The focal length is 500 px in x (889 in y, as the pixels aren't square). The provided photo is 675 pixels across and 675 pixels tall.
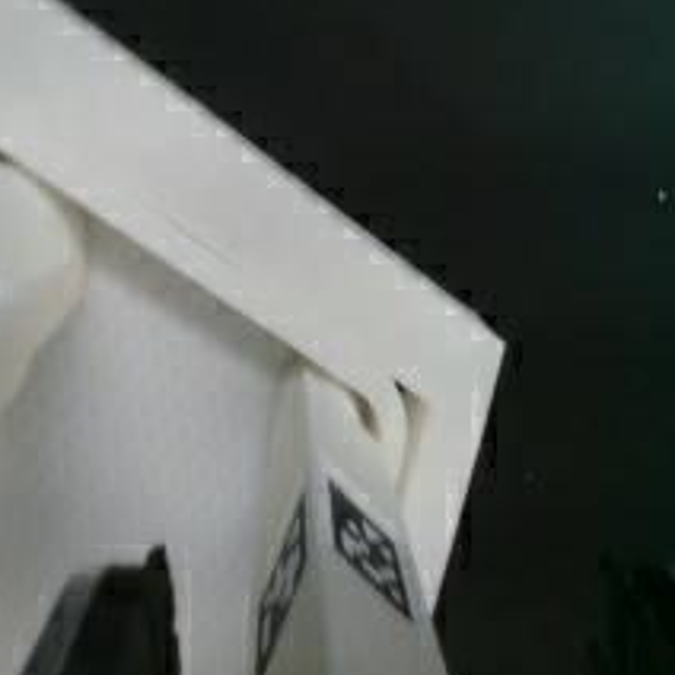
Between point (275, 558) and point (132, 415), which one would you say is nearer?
point (275, 558)

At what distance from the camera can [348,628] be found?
0.088 m

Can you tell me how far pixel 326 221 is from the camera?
15.9 cm

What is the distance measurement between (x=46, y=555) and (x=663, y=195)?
0.825 ft

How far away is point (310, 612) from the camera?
0.301ft

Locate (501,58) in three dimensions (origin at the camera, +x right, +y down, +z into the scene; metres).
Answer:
(0.061, -0.058, 0.186)

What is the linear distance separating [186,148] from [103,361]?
0.062 m

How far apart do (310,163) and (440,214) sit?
5.1cm

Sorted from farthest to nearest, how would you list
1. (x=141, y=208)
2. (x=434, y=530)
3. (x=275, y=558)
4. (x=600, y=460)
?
1. (x=600, y=460)
2. (x=434, y=530)
3. (x=141, y=208)
4. (x=275, y=558)

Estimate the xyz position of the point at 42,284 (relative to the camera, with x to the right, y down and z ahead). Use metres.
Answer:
(-0.079, -0.008, 0.137)

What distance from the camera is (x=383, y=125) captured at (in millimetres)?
184

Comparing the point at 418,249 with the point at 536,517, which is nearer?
the point at 418,249

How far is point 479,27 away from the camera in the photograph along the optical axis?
18.3 cm

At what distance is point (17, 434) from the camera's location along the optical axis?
0.183 metres

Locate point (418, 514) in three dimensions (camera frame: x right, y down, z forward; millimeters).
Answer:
(28, 35, 175)

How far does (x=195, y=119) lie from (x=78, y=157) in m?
0.034

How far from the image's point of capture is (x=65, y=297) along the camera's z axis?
16.2cm

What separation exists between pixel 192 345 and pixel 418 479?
8.6 centimetres

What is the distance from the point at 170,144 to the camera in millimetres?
151

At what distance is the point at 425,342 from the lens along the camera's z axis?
0.549 ft

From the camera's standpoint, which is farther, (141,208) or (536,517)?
(536,517)

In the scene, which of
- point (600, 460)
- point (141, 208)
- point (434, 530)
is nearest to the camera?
point (141, 208)

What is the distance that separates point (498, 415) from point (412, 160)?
6.9cm
